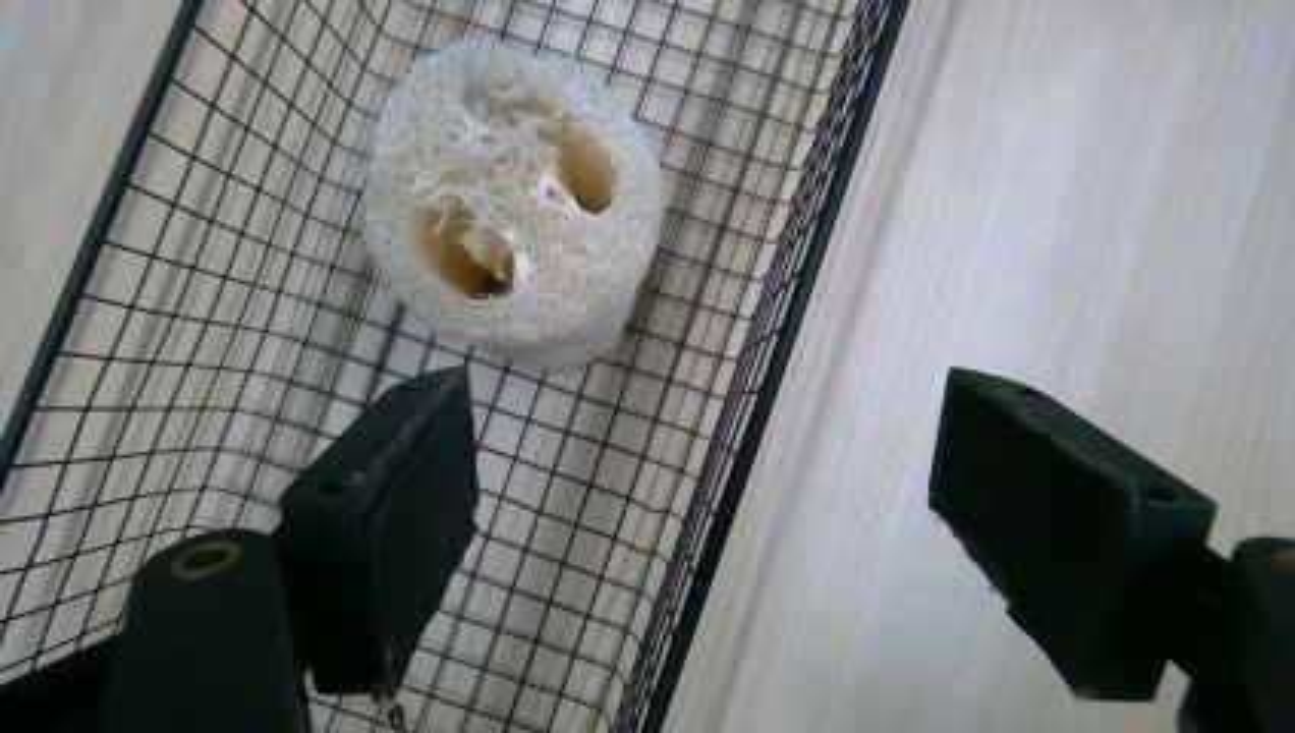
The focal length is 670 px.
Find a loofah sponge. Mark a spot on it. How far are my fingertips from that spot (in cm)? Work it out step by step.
Where the fingertips would meet: at (704, 410), depth: about 11.4 cm
Loofah sponge: at (514, 172), depth: about 13.5 cm
Forward = object depth - fingertip depth = 13.5 - 11.4 = 2.1 cm
Right of the fingertips: about -3.7 cm
Down from the fingertips: about -4.7 cm
Total distance = sqrt(forward^2 + right^2 + down^2) = sqrt(2.1^2 + (-3.7)^2 + (-4.7)^2) = 6.3 cm
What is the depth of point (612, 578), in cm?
21.0
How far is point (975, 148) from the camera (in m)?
0.216
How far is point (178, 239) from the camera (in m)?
0.215
